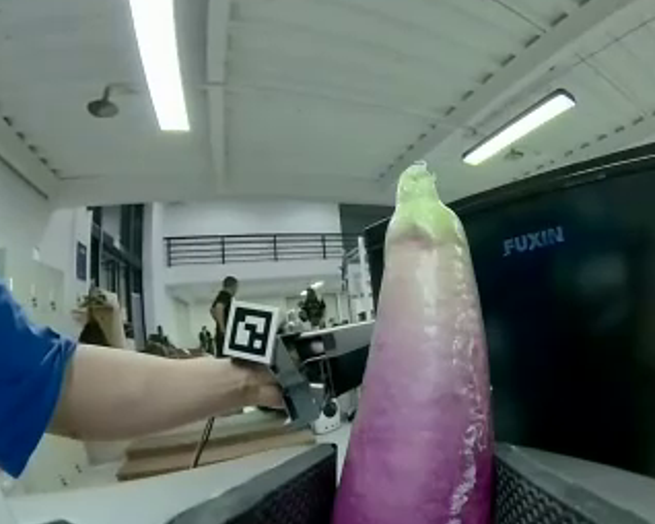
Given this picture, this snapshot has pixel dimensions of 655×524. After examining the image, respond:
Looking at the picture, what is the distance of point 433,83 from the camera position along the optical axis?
2.261 m

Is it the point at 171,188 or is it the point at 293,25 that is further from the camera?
the point at 171,188

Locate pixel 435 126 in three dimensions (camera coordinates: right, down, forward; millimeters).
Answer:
(1001, -1354, 2837)

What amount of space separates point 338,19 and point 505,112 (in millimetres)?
1771

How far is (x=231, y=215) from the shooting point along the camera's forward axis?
22.173 feet

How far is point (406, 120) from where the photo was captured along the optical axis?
110.19 inches

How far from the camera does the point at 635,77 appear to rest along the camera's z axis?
1644 millimetres

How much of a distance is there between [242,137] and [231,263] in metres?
4.018

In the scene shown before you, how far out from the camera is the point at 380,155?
3461 millimetres

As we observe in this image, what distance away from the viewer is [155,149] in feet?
9.900

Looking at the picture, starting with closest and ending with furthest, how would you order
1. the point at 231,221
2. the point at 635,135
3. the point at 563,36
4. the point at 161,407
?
1. the point at 161,407
2. the point at 563,36
3. the point at 635,135
4. the point at 231,221

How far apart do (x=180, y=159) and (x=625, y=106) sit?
455.1cm

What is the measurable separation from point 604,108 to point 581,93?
0.439 meters

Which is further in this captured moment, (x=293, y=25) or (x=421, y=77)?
(x=421, y=77)

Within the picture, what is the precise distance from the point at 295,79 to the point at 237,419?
10.457 feet

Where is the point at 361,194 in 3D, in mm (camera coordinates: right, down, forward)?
(428, -889, 4110)

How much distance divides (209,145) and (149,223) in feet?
14.055

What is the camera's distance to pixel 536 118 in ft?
6.491

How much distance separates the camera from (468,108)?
7.875 ft

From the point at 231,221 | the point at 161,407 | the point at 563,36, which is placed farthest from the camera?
the point at 231,221

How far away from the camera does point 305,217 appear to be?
22.856 feet

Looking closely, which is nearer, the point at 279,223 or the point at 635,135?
the point at 635,135

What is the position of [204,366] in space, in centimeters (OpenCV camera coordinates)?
(-15.7, 12.5, 38.2)
